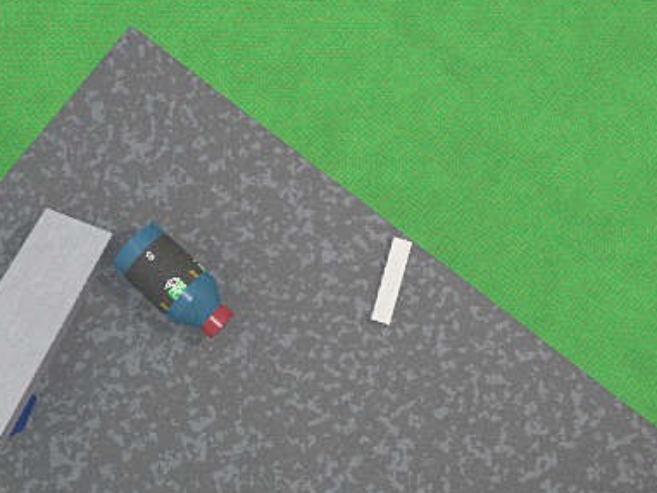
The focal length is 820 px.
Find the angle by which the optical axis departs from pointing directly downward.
4 deg
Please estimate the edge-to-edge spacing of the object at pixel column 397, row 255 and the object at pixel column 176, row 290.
124 mm
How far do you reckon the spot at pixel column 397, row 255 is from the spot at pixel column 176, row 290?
202 mm
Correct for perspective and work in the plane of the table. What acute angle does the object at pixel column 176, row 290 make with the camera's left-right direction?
42 deg
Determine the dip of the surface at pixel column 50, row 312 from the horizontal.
25 deg
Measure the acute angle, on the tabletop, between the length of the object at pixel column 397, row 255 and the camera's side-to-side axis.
74 deg
